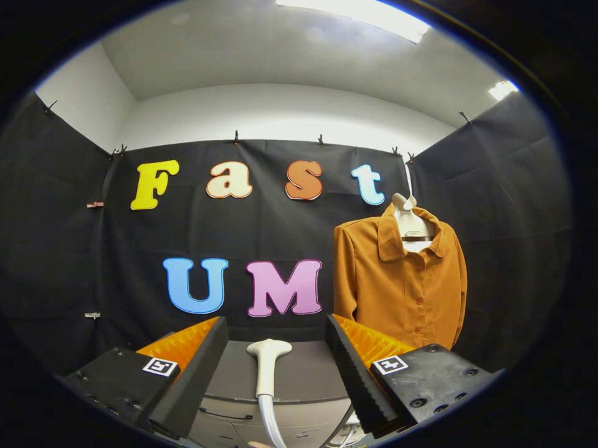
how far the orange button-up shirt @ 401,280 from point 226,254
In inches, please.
approx. 28.8 in
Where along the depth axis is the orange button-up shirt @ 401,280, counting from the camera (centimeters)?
approx. 42.8 cm
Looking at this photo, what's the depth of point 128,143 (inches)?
approx. 36.7 in
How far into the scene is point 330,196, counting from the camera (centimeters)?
approx. 105.5 cm
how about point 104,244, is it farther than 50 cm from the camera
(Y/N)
Y
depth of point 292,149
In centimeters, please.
approx. 109.1 cm
